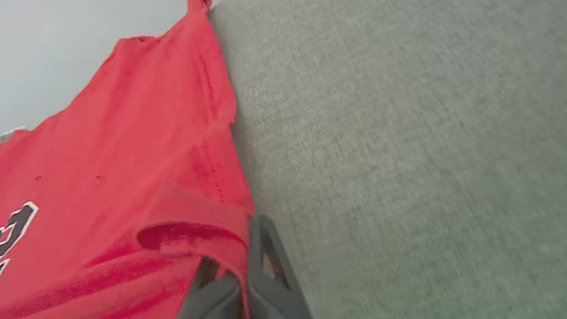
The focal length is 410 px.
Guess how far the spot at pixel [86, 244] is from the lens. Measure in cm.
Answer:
I'd estimate 19.2 centimetres.
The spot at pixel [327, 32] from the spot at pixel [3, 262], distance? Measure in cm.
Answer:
Straight line: 22.6 centimetres.
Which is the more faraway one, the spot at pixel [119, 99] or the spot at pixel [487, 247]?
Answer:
The spot at pixel [119, 99] is the more distant one.
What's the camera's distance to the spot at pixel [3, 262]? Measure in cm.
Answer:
Its depth is about 22.1 centimetres.
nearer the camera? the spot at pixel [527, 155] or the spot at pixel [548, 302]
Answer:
The spot at pixel [548, 302] is in front.
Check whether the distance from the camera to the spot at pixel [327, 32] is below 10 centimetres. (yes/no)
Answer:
No
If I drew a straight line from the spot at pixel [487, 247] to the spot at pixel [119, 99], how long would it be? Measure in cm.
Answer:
Approximately 23.2 centimetres.
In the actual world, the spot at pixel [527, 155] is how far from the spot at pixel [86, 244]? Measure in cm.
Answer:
I'd say 19.0 centimetres.
